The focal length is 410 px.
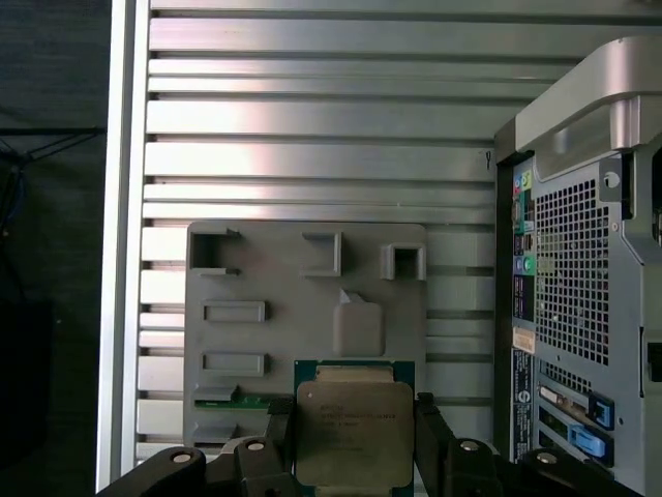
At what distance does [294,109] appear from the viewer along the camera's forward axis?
38.4cm

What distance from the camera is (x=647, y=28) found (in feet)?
1.257

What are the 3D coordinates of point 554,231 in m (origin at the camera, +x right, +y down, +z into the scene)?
(0.162, -0.015, 0.293)

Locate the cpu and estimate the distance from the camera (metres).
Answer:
(348, 440), 0.149 metres

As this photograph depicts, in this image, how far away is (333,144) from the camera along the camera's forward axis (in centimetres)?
38.3

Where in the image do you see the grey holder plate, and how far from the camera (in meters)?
[310, 310], 0.371 meters

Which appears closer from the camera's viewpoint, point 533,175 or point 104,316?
point 533,175

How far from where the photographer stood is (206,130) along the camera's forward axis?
385 millimetres

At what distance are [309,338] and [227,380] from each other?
0.084 m

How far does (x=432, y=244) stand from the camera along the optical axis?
37.9 cm

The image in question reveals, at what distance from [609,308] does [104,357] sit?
0.402 meters

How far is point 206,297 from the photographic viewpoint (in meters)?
0.372

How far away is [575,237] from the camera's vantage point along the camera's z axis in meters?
0.268

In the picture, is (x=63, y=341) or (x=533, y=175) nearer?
(x=533, y=175)

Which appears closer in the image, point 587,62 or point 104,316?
point 587,62

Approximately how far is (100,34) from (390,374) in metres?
1.525

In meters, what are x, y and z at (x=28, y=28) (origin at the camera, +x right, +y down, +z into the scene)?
(-0.947, -0.706, 1.281)

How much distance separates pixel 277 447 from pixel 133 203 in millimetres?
332

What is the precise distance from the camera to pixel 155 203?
0.384m
